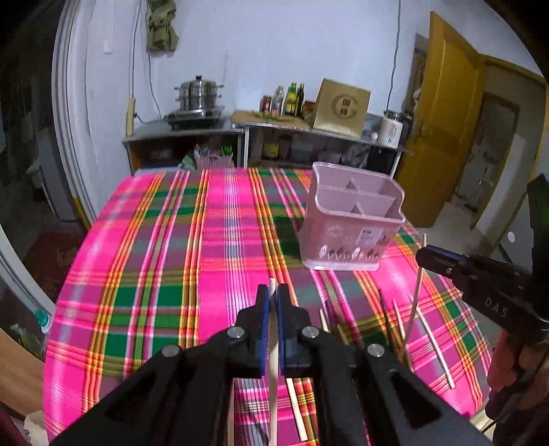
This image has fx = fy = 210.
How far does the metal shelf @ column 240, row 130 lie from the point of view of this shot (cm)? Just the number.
100.7

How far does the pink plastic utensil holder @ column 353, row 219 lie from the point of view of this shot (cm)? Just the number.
27.3

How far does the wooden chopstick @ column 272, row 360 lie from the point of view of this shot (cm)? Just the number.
10.4

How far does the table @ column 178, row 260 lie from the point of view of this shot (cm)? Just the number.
31.2

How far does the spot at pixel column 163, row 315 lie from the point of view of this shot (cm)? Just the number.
24.0

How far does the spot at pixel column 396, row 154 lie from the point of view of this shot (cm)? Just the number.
117.4

